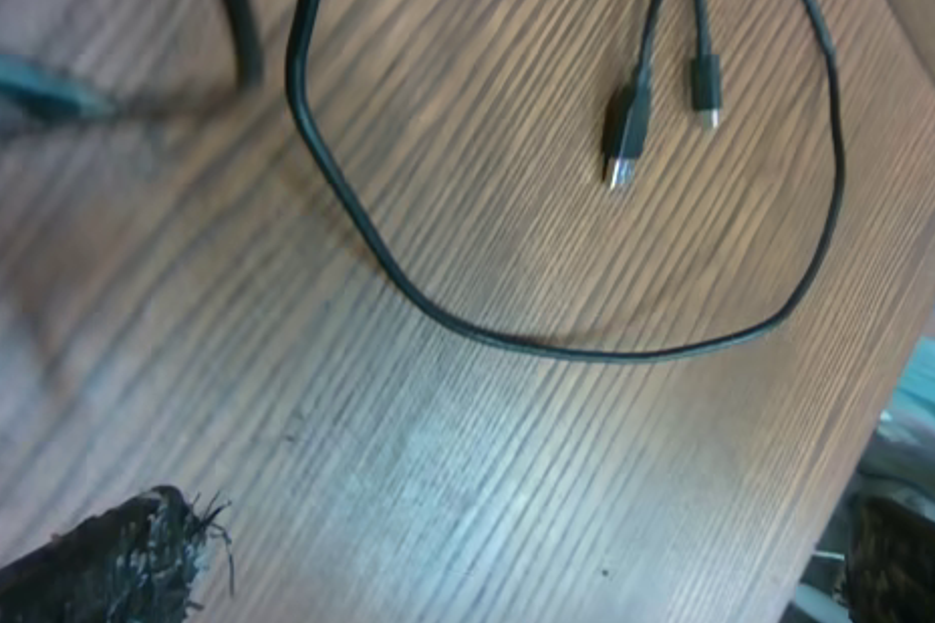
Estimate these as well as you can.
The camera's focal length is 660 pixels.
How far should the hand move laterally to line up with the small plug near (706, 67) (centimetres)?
Roughly 7.1 cm right.
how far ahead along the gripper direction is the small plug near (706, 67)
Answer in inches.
Still 8.4 in.
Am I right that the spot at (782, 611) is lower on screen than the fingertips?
Yes.
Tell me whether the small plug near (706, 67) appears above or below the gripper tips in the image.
The small plug near (706, 67) appears above the gripper tips in the image.
